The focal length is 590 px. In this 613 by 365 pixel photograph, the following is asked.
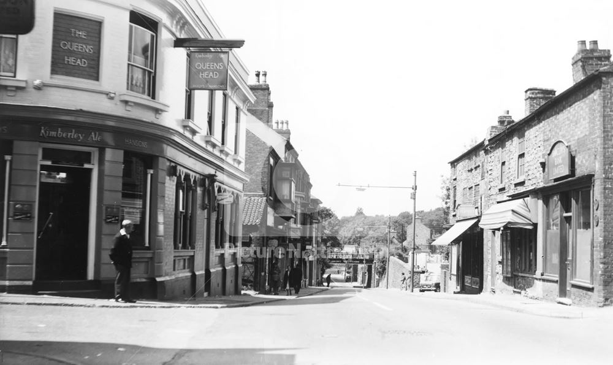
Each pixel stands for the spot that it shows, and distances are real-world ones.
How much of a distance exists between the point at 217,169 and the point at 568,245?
12.3 metres

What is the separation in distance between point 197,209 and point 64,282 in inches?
254

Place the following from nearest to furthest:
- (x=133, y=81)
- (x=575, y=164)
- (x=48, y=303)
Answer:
1. (x=48, y=303)
2. (x=133, y=81)
3. (x=575, y=164)

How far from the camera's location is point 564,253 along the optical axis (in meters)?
19.2

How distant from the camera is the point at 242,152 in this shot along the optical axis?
2603 cm

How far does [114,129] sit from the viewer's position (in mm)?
13898

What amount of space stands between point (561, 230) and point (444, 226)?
64.6ft

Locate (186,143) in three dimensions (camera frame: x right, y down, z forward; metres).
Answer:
(-3.50, -1.12, 17.11)

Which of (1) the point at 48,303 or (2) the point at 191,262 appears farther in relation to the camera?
(2) the point at 191,262

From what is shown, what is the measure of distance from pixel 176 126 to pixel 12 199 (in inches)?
195

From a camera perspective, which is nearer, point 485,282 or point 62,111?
point 62,111

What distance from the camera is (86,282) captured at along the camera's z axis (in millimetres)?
13672

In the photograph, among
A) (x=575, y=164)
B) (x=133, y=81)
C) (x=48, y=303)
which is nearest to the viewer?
(x=48, y=303)

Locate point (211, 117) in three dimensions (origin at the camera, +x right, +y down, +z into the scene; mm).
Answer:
(-3315, -2274, 20594)

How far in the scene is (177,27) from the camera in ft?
53.8

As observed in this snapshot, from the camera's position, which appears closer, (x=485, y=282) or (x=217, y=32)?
(x=217, y=32)

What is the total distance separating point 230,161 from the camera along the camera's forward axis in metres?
23.7

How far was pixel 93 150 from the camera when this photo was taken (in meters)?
13.8

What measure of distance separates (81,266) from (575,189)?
14.4 meters

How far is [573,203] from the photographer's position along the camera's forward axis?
18297 millimetres

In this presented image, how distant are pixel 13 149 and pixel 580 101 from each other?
15.5 metres

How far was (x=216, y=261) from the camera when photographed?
22.5m

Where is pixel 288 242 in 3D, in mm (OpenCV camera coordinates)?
(-1312, 4314, 42688)
